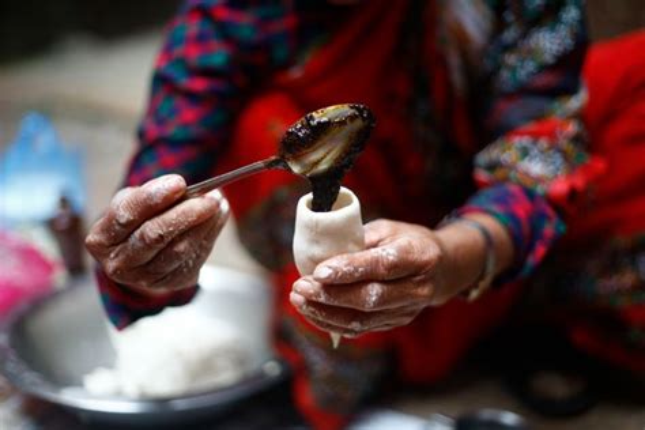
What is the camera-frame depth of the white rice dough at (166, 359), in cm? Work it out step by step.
Edge pixels: (82, 379), (249, 349)
Physical size across the line of sight ≈ 23.3 cm
Size in pixels = √((249 - 82)² + (379 - 349)²) = 170 px
Focal length ≈ 780 px
Depth = focal length · physical size / size in pixels = 780 · 23.3 / 170 = 106.9 cm
